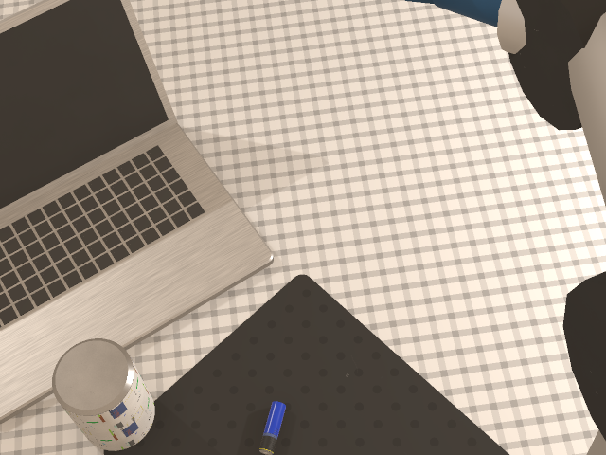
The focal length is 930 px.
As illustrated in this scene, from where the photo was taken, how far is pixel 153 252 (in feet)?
3.31

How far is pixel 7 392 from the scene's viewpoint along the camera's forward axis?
3.066 ft

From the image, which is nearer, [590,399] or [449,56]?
[590,399]

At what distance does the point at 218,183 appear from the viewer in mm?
1051

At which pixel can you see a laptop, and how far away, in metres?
(99, 196), 1.049 metres

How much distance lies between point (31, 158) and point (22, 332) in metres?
0.19

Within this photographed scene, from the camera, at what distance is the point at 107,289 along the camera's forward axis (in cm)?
98.9

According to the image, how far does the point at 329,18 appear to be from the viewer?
118.6cm

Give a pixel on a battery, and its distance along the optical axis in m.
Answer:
(272, 427), 0.898 m

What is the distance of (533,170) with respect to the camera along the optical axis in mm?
1052

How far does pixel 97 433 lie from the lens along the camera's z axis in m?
0.86

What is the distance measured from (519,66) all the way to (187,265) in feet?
1.53

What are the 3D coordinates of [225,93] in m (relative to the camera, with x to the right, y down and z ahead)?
(-0.094, -0.163, 1.132)

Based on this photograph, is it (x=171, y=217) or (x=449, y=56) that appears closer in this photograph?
(x=171, y=217)

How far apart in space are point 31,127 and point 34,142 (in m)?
0.02

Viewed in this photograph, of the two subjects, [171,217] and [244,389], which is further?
[171,217]

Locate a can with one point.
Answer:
[103, 393]

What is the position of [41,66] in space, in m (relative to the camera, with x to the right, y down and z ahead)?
(-0.275, -0.168, 0.974)

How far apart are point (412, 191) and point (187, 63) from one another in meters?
0.33

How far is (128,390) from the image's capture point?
0.83m
